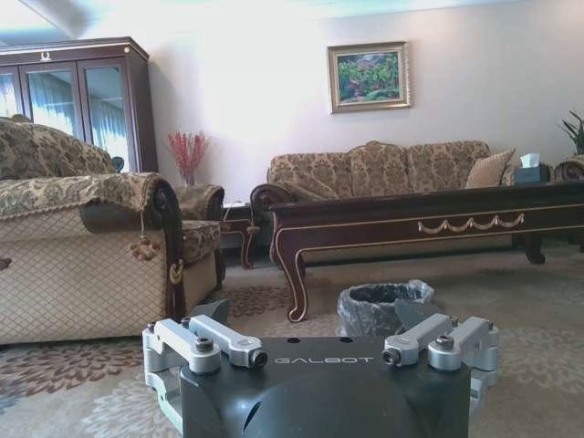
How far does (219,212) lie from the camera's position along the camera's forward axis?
7.529 feet

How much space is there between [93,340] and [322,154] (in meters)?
2.473

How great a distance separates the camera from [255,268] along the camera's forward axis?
289.7 cm

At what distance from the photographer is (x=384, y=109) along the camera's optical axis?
3.603 metres

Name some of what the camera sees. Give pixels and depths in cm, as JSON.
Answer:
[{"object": "bin", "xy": [384, 306], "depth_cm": 83.7}, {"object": "table", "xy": [429, 224], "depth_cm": 152.7}]

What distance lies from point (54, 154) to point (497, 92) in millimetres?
3822

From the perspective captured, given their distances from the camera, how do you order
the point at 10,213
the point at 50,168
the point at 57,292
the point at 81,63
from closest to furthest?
the point at 10,213 → the point at 57,292 → the point at 50,168 → the point at 81,63

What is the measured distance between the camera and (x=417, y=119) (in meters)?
3.602

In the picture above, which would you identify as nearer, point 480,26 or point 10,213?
point 10,213

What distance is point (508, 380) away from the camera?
0.958 meters

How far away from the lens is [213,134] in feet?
11.939

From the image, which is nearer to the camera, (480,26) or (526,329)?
(526,329)

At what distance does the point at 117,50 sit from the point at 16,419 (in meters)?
3.116

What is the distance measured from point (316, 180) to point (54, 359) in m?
2.094

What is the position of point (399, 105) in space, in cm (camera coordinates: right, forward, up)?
(106.0, 358.3, 119.3)

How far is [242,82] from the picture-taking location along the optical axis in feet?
11.804

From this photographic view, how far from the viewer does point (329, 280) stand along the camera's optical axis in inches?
89.72

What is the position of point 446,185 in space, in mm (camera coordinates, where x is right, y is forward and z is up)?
(1380, 3222, 350)
